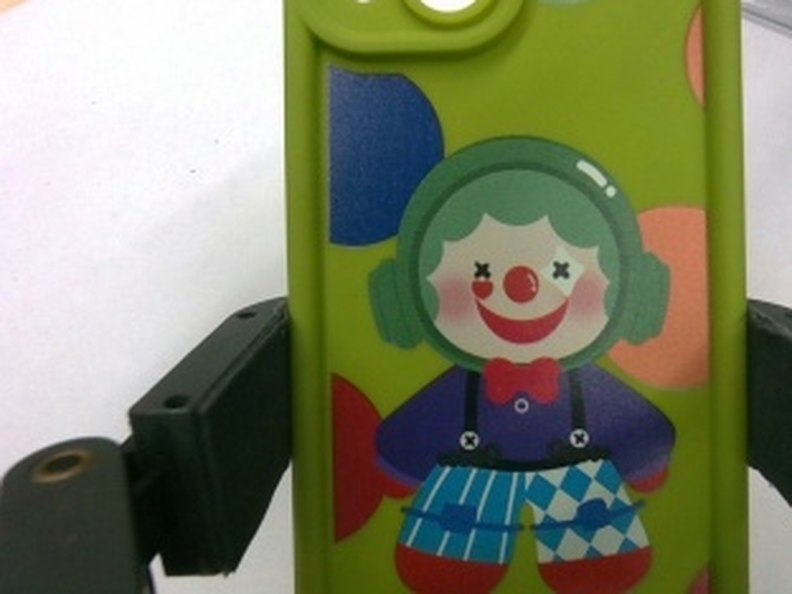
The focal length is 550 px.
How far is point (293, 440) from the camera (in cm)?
8.3
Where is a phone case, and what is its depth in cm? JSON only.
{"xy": [516, 201], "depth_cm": 8.2}
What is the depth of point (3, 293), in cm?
18.9
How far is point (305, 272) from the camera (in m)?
0.082
